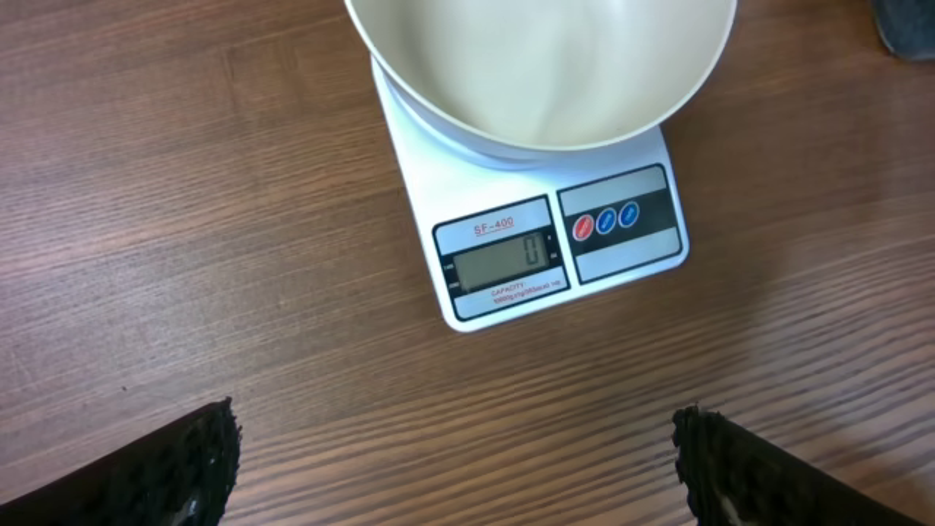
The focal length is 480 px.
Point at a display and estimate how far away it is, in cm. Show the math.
Location: (504, 260)
Opposite edges: (457, 275), (544, 249)
Apparent span = √((544 - 457)² + (275 - 249)²) = 91 px
Actual span ≈ 5.1 cm
Distance from the camera = focal length × actual span / apparent span = 480 × 5.1 / 91 = 26.9 cm
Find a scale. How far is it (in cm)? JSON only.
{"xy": [552, 231], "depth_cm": 26.6}
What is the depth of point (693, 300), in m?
0.297
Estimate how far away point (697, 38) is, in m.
0.205
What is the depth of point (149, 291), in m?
0.257
